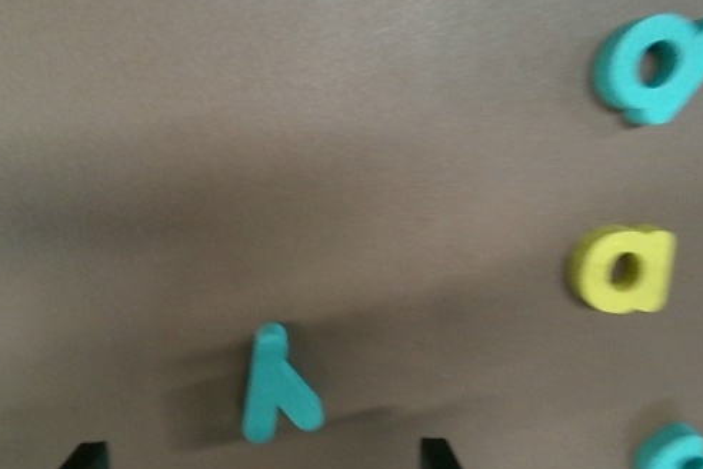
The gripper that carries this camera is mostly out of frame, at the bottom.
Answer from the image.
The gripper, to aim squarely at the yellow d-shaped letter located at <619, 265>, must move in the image up.
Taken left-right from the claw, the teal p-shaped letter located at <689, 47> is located 110 millimetres right.
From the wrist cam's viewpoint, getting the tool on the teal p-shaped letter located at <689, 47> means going up.
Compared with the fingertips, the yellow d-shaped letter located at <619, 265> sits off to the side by 103 millimetres right.
